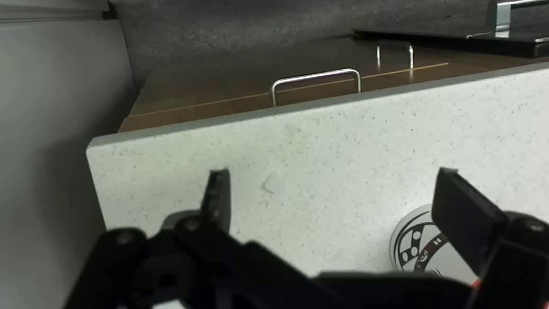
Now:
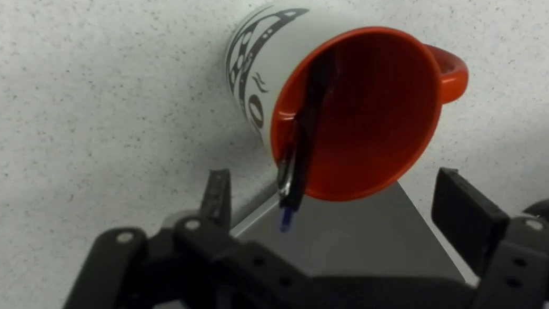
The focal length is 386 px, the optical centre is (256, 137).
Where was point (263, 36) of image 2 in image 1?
[434, 242]
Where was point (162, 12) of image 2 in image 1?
[361, 213]
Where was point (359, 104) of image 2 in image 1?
hidden
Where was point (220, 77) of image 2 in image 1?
[387, 248]
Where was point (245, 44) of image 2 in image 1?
[416, 239]
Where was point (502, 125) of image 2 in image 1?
out of view
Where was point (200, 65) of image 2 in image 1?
[377, 241]
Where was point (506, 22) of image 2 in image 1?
out of view
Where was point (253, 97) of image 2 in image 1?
hidden
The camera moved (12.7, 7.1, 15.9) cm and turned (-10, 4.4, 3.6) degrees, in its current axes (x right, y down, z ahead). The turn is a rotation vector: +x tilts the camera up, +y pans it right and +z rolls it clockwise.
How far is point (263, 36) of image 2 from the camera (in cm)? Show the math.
Same point in image 1: (434, 242)
Lens distortion: small
Without the rotation = (434, 242) rotated by (10, -4.4, -3.6) degrees = (399, 160)
Disparity in x = 399 - 263 = 136 px
Pixels from centre = 399 - 256 = 143 px
Depth = (focal length × move right - pixels from centre × move ahead) / disparity = (386 × 12.7 - 143 × 15.9) / 136 = (4902.2 - 2273.7) / 136 = 2628.5 / 136 = 19.3 cm
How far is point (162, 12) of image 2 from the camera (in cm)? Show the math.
Same point in image 1: (361, 213)
Lens distortion: small
Without the rotation = (361, 213) rotated by (10, -4.4, -3.6) degrees = (331, 138)
Disparity in x = 331 - 162 = 169 px
Pixels from centre = 331 - 256 = 75 px
Depth = (focal length × move right - pixels from centre × move ahead) / disparity = (386 × 12.7 - 75 × 15.9) / 169 = (4902.2 - 1192.5) / 169 = 3709.7 / 169 = 22.0 cm
